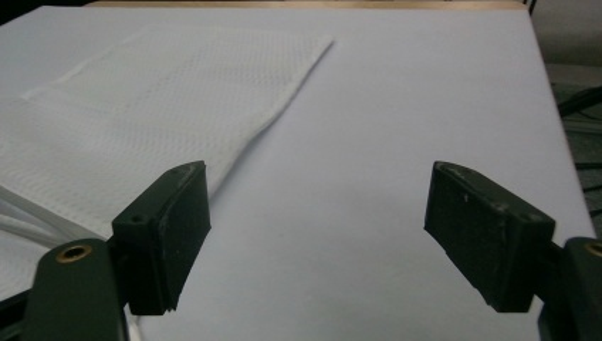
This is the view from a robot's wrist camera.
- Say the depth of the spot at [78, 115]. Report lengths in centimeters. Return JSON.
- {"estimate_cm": 30.5}
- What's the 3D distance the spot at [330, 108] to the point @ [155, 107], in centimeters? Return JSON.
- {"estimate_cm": 16.9}
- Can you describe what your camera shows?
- Two dark gripper fingers are spread open above a pale surface, with a thin white textured cloth lying on the left.
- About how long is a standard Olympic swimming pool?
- 50 metres
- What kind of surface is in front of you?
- It is a plain, pale tabletop.
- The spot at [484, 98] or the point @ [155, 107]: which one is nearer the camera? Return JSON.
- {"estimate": "spot at [484, 98]"}
